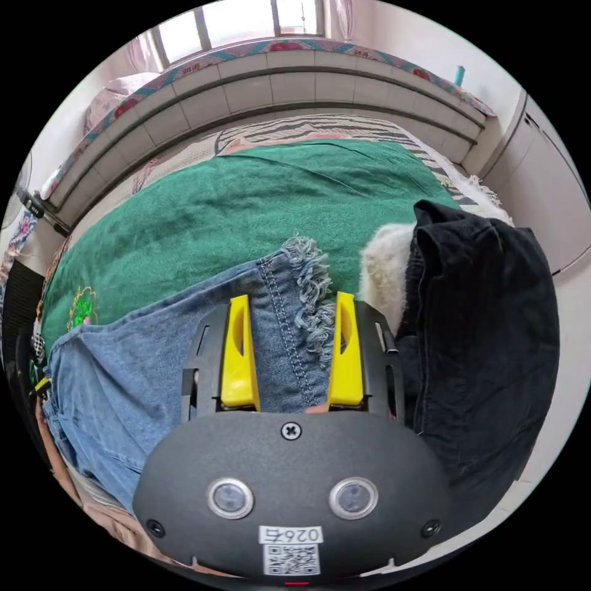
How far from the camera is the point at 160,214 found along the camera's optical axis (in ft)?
0.99

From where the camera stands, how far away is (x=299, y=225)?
0.28 metres

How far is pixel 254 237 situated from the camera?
0.28 m

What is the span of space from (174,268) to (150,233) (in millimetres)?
150

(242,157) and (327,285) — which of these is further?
(242,157)

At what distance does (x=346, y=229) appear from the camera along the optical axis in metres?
0.26

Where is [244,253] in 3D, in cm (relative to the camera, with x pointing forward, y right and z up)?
(26.7, -8.7, 7.3)

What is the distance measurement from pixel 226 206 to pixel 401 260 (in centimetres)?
32.0

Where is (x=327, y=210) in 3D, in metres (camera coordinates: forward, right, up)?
(0.281, 0.053, 0.158)

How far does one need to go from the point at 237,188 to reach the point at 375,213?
0.919 feet

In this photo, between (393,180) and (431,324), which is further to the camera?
(393,180)

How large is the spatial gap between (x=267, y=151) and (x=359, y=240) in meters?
0.32

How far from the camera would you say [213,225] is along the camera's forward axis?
0.29 m

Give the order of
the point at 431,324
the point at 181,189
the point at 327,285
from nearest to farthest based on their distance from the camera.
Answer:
the point at 431,324
the point at 327,285
the point at 181,189

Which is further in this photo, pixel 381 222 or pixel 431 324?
pixel 381 222

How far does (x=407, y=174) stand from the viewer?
301mm

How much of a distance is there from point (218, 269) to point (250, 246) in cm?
6.4

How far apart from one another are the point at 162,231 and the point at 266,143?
0.35 m

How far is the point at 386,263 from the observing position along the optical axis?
0.16m

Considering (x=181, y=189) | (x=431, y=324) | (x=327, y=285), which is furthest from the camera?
(x=181, y=189)

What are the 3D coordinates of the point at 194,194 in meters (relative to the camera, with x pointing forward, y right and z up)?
(0.305, -0.231, 0.232)

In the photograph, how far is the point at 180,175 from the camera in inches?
13.03

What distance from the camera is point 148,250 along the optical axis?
289mm
